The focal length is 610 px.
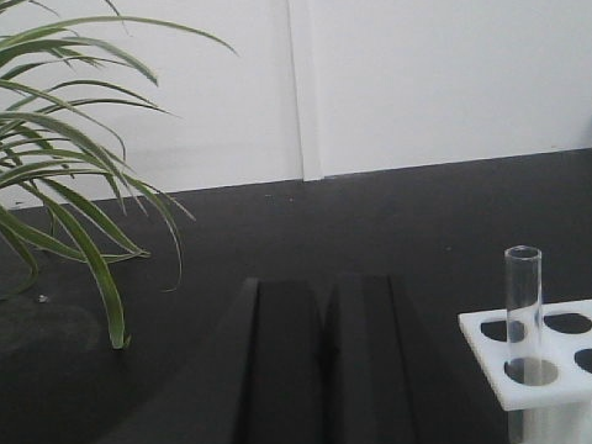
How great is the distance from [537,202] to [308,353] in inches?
26.58

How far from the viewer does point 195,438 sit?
0.241 feet

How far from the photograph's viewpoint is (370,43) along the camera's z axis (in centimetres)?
80.9

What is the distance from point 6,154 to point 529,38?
2.213 ft

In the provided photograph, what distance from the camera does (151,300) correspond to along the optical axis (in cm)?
57.5

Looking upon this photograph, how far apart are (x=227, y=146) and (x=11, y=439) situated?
502mm

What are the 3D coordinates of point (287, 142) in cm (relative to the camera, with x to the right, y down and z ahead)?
(-1.1, -11.2, 85.2)

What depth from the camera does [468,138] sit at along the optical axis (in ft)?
2.86

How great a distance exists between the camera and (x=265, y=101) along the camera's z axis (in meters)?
0.83

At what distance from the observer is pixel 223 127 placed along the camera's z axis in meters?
0.84

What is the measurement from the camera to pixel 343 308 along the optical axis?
0.334 ft

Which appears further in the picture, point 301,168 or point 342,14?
point 301,168

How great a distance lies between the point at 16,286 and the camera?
62.8cm

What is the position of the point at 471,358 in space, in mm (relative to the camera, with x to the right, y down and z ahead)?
(129, 99, 453)

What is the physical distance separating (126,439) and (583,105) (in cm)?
92.9

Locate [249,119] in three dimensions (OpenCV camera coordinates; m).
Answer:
(-0.064, -0.142, 0.835)

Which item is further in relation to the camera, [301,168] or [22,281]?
[301,168]

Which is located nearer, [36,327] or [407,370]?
[407,370]

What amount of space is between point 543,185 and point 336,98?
11.62 inches

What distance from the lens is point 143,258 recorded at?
0.66 m

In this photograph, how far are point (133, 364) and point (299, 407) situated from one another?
0.42 meters

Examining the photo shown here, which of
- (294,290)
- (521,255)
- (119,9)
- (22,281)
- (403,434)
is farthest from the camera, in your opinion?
(119,9)

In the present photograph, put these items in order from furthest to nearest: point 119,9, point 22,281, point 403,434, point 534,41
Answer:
point 534,41 → point 119,9 → point 22,281 → point 403,434
